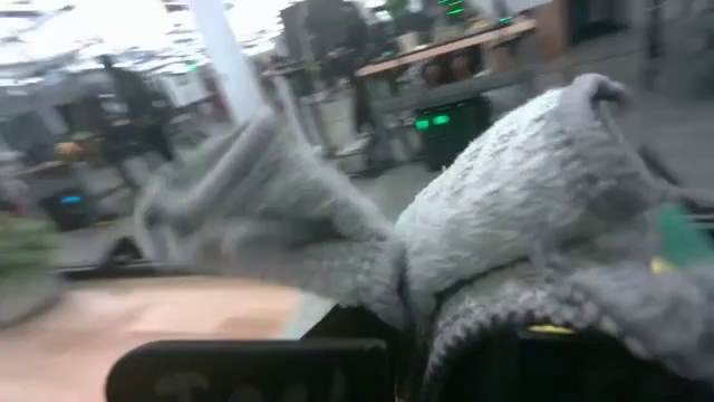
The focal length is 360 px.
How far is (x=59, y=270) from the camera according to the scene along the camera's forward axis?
1.824ft

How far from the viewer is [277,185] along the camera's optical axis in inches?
3.69

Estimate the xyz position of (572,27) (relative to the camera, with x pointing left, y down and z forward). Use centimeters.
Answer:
(-241.1, -198.0, 404.2)

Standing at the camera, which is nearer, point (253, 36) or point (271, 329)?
point (271, 329)

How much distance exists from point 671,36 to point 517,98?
1047mm

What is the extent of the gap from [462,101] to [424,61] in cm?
55.5

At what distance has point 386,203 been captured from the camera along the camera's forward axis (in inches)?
104.22

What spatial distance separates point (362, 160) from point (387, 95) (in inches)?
26.35

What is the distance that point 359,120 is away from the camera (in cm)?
344.5

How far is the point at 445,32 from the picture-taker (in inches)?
114.24

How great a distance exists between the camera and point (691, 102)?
7.987 ft

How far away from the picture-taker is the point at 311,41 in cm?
324.3

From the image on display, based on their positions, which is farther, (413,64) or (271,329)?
(413,64)

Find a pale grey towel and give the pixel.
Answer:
(524, 223)

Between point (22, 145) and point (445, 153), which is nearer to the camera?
point (445, 153)

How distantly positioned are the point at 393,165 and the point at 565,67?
217.0 cm

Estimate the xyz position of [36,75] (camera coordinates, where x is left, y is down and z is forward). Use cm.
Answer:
(301.0, -118.4, 332.9)

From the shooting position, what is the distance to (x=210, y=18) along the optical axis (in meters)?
3.286
